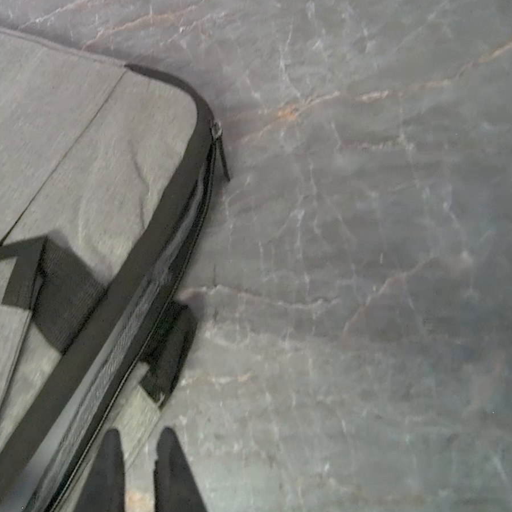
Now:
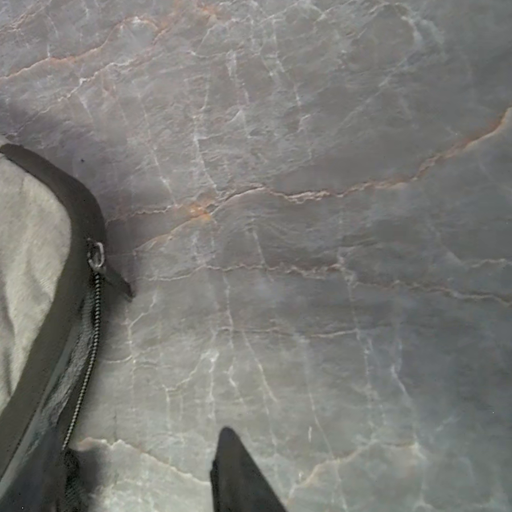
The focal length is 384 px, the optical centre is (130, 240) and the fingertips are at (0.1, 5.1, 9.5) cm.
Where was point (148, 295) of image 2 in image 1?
[243, 177]
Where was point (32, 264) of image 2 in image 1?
[164, 134]
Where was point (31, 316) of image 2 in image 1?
[164, 167]
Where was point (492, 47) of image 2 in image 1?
out of view
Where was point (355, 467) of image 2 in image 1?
[419, 275]
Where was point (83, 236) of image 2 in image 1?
[203, 115]
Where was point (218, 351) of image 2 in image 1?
[304, 210]
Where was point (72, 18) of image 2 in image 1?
out of view
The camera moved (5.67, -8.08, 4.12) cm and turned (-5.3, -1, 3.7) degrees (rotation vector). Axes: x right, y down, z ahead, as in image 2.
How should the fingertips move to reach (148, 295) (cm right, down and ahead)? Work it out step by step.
Same point in image 1: (243, 177)
Lens distortion: small
Without the rotation = (243, 177) rotated by (5.3, 1, -3.7) degrees = (247, 132)
Shift in y = 132 - 295 = -163 px
Pixels from centre = 132 - 240 = -108 px
Depth = (focal length * move down - pixels from centre * move ahead) / shift = (384 * (-8.08) - (-108) * 4.12) / (-163) = (-3102.72 - (-444.96)) / (-163) = -2657.76 / (-163) = 16.3 cm
Right of the camera = (x - centre x) * depth / focal length = (148 - 130) * 16.3 / 384 = 0.8 cm
Down from the camera = (y - centre y) * depth / focal length = (295 - 240) * 16.3 / 384 = 2.3 cm
From the fingertips = (right, down, depth) - fingertips = (0.8, 2.3, 16.3) - (0.1, 5.1, 9.5) = (0.7, -2.8, 6.8) cm
Between the fingers? no
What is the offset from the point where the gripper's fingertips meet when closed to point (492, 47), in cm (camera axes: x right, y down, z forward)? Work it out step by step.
Same point in image 1: out of view, so can't triangulate
Depth by eye ~ 13.0 cm
Right of the camera ~ 12.4 cm
Down from the camera ~ -6.1 cm
From the fingertips = (right, down, depth) - fingertips = (12.4, -6.1, 13.0) - (0.1, 5.1, 9.5) = (12.3, -11.2, 3.5) cm
Between the fingers? no
